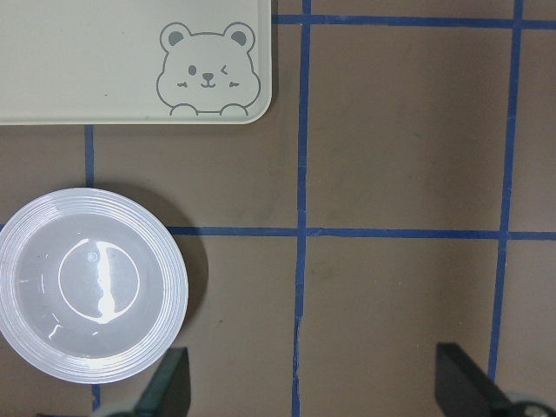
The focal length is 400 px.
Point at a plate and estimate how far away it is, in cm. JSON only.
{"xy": [17, 296], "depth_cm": 45.5}
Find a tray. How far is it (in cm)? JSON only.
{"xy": [88, 60], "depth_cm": 44.9}
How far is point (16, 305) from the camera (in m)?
0.455
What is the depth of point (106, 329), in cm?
48.0
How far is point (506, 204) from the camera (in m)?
0.473
